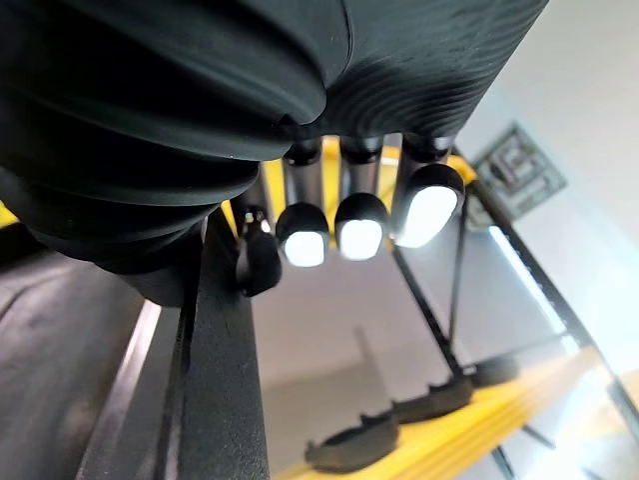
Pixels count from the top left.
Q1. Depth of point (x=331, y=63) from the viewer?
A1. 6 centimetres

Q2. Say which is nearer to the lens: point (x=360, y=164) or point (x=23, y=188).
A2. Point (x=23, y=188)

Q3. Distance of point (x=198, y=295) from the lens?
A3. 8 centimetres

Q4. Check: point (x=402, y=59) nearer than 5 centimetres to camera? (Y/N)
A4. N

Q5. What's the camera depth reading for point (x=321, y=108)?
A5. 7 centimetres

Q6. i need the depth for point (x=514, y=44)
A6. 7 centimetres

